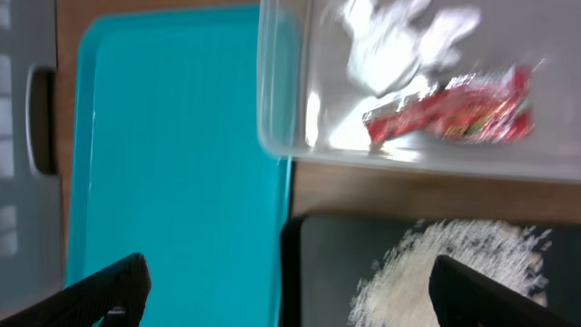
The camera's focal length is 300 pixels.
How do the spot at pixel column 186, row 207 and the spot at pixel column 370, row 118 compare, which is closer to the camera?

The spot at pixel column 370, row 118

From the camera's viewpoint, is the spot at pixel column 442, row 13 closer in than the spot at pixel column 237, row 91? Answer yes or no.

Yes

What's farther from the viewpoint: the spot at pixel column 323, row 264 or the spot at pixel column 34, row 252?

The spot at pixel column 34, row 252

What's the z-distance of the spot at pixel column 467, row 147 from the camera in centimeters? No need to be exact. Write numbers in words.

Twenty-seven centimetres

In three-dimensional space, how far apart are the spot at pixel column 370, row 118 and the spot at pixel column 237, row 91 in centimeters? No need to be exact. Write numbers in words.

Sixteen centimetres

